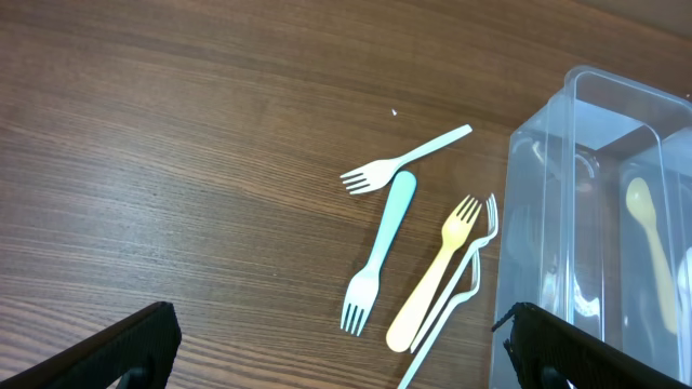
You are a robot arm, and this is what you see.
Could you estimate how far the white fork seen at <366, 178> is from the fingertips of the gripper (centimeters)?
Something like 24.8 centimeters.

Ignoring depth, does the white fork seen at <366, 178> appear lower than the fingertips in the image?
No.

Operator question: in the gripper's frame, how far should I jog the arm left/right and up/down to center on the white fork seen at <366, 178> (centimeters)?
To center the white fork seen at <366, 178> on the tool axis, the gripper moves 2.0 centimeters to the right and 6.2 centimeters down.

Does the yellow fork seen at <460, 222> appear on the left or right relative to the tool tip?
Right, I think.

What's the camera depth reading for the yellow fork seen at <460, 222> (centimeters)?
Maybe 33.8 centimeters.

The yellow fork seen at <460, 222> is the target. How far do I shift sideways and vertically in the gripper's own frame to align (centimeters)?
It's 11.0 centimeters to the right and 10.0 centimeters down.

